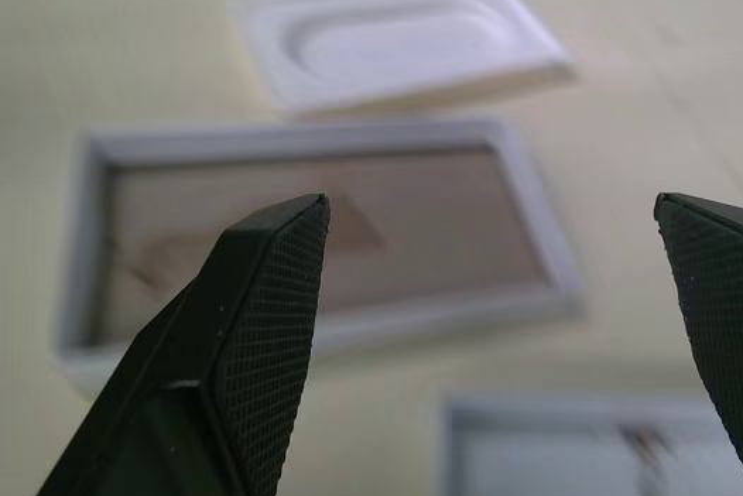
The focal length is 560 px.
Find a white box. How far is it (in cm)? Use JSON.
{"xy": [403, 43], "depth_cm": 31.2}
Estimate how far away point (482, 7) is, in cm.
34.8
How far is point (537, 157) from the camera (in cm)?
27.7
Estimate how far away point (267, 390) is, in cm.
6.9
